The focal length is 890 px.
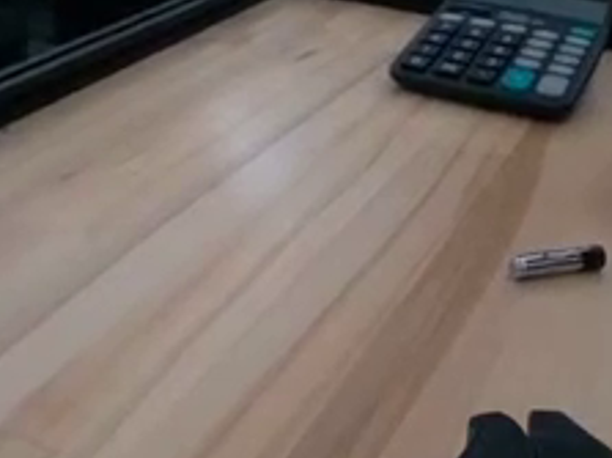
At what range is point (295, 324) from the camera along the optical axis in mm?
345

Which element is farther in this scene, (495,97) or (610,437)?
(495,97)

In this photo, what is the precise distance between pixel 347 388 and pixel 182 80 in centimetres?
30.7

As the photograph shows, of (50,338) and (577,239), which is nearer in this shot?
(50,338)

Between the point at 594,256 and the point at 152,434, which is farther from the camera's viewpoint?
the point at 594,256

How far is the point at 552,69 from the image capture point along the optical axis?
0.545 m

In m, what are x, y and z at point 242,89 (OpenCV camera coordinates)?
(-0.036, -0.084, 0.556)

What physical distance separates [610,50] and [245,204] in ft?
1.139

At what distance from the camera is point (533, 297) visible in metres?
0.360

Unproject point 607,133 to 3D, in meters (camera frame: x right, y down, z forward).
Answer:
(0.178, -0.057, 0.510)

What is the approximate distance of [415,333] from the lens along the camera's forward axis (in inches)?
13.37

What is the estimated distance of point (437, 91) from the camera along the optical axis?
0.547m

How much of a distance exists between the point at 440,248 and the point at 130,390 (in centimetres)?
15.4

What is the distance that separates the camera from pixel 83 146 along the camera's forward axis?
1.583ft

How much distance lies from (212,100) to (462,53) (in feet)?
0.522

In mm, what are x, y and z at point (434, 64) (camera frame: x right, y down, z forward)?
(82, -102, 557)

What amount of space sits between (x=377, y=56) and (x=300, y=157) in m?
0.168

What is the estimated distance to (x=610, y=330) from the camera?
1.118 ft

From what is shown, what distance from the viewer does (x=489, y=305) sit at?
1.169ft

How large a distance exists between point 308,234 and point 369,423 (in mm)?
127

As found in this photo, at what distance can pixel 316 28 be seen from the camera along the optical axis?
662 mm

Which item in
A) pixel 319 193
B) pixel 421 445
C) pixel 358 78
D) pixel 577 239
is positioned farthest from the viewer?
pixel 358 78

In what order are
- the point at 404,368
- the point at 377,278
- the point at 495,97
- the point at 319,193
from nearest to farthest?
the point at 404,368
the point at 377,278
the point at 319,193
the point at 495,97
